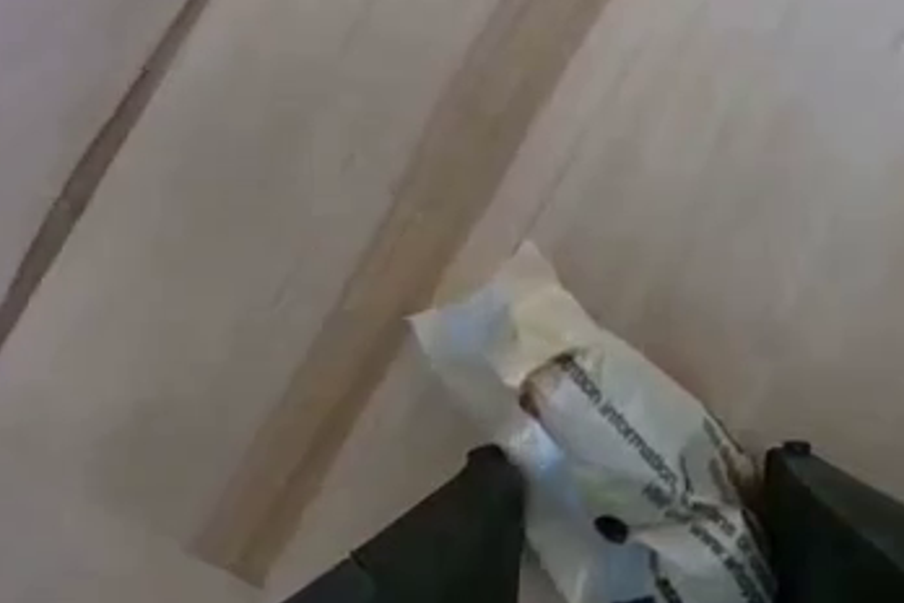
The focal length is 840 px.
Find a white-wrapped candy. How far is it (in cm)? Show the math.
Position in the image: (624, 500)
Edges: (564, 596), (755, 470)
Apparent span = sqrt((755 - 564)**2 + (596 - 470)**2) = 229 px
Real span ~ 2.8 cm
Depth = focal length * real span / apparent span = 840 * 2.8 / 229 = 10.3 cm
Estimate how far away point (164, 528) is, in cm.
10.3
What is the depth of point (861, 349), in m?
0.11
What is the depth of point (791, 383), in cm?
10.7
